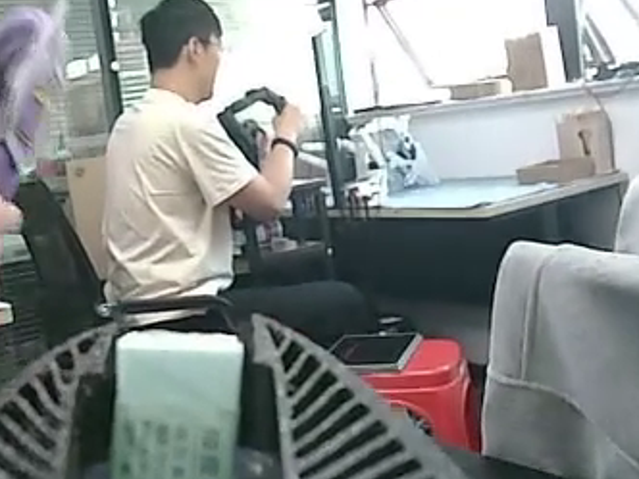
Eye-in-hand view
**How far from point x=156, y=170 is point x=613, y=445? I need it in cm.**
131.2 centimeters

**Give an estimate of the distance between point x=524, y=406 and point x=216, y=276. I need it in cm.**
128.8 centimeters

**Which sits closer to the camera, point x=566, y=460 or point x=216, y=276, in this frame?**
point x=566, y=460

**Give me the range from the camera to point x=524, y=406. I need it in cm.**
60.5 centimeters

